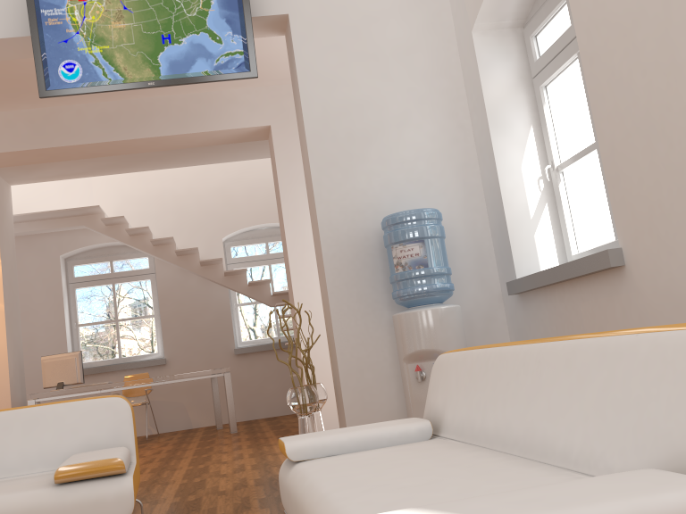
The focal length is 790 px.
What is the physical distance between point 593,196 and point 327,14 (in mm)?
2109

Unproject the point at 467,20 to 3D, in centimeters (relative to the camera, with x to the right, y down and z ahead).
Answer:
(81, -153, 512)

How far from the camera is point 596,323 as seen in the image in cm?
393

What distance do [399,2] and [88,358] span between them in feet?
31.0

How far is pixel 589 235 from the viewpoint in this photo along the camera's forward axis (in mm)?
4988

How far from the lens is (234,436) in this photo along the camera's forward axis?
8642 millimetres

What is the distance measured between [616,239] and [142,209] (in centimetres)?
825

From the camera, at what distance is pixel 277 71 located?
7362 millimetres

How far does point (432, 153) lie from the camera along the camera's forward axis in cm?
525

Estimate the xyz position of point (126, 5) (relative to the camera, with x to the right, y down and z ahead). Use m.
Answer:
(-1.37, -1.59, 4.90)

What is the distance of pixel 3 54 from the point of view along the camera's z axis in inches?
205

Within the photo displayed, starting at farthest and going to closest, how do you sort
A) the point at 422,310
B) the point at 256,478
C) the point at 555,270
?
the point at 256,478 → the point at 422,310 → the point at 555,270

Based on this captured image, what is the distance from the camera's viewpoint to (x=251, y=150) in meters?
9.90

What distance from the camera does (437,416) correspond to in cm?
296

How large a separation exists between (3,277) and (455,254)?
6.11 meters

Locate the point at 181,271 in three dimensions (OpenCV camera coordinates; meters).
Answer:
(-2.30, 0.21, 11.23)

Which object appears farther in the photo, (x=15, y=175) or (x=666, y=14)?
(x=15, y=175)

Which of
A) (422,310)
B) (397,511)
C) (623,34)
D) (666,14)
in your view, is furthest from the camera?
(422,310)

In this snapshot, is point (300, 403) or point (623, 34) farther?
point (300, 403)

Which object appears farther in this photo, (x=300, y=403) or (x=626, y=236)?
(x=300, y=403)

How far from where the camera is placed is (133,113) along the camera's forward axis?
7476mm

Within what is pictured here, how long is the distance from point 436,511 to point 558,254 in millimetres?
3837

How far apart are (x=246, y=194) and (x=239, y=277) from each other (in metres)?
1.48
